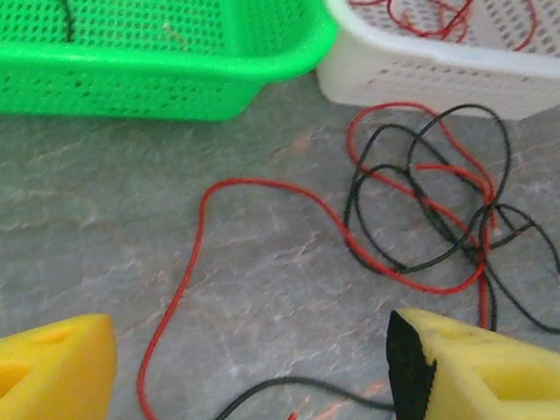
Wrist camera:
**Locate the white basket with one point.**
(442, 75)

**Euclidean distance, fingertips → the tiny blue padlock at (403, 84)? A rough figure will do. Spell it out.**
Not found.

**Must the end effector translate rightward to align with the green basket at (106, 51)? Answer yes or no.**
No.

